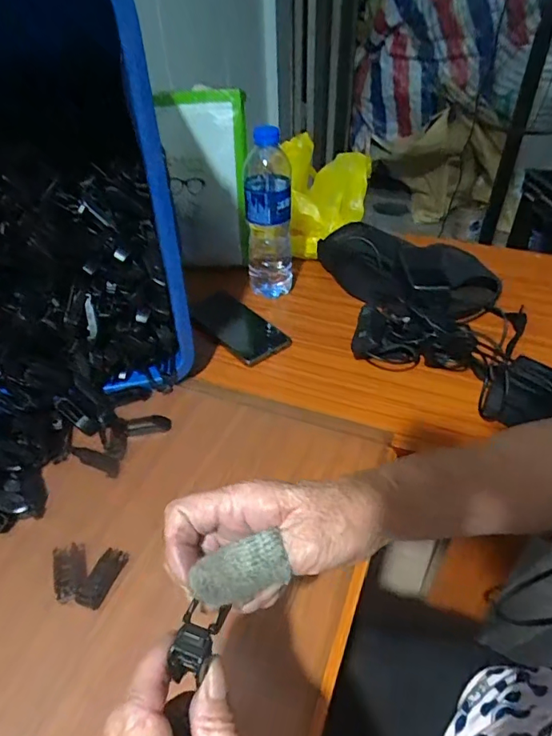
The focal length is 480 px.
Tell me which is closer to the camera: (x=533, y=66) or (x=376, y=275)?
(x=376, y=275)

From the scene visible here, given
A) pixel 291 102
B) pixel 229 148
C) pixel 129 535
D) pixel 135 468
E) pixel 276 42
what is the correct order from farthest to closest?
pixel 291 102
pixel 276 42
pixel 229 148
pixel 135 468
pixel 129 535

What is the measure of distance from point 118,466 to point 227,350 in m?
0.21

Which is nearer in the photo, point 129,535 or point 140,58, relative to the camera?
point 140,58

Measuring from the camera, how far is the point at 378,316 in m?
0.62

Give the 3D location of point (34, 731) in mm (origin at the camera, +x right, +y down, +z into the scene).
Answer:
(-168, 253, 337)

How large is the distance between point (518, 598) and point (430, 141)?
244.7 cm

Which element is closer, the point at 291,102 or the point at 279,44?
the point at 279,44

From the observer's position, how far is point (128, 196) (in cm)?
55.4

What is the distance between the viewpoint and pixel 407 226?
254.6 centimetres

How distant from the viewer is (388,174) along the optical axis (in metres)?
2.70

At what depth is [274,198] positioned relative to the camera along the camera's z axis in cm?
63.9

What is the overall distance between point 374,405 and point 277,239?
0.28 meters

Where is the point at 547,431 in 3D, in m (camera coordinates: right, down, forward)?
(0.192, 0.045, 0.343)

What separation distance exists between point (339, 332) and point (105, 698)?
490 mm

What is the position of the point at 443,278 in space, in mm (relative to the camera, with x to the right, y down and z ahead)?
(250, -134, 723)

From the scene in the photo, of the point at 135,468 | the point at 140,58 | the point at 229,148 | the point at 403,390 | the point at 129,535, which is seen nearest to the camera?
the point at 140,58

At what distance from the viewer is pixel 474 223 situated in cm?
253.1

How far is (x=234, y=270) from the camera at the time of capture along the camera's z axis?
780mm

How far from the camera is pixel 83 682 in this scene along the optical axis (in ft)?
1.17

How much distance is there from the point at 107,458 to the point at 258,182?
406 mm

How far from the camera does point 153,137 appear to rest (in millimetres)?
419

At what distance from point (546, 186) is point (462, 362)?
80.6cm
